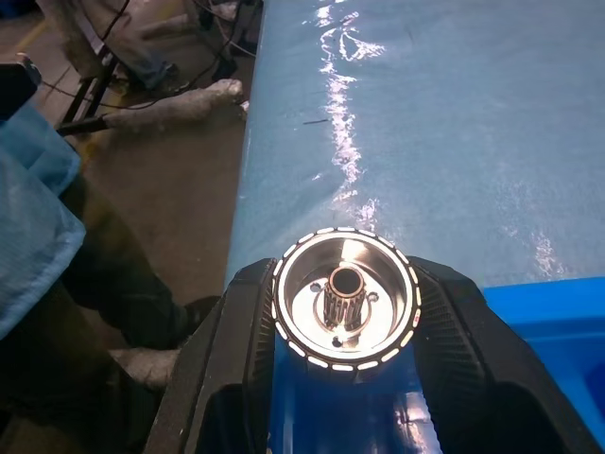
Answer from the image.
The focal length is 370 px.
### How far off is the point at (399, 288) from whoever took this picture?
I'd say 89 mm.

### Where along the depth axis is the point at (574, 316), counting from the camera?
Roughly 104 mm.

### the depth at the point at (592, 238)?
I'd say 176 mm.

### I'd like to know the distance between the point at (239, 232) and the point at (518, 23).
roughly 288 mm

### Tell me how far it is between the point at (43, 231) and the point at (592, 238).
My estimate is 466 mm.

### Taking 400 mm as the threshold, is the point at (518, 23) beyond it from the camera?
no

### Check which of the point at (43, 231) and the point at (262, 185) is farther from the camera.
The point at (43, 231) is deeper.

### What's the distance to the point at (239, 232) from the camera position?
I'd say 213 mm.

